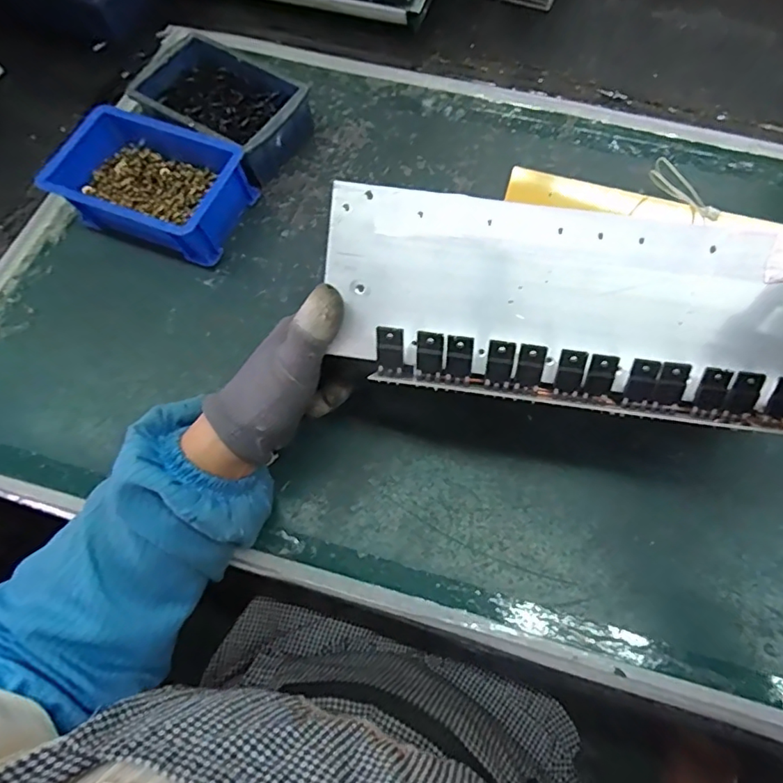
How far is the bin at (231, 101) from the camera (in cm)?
49.3
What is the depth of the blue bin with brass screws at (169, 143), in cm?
45.8
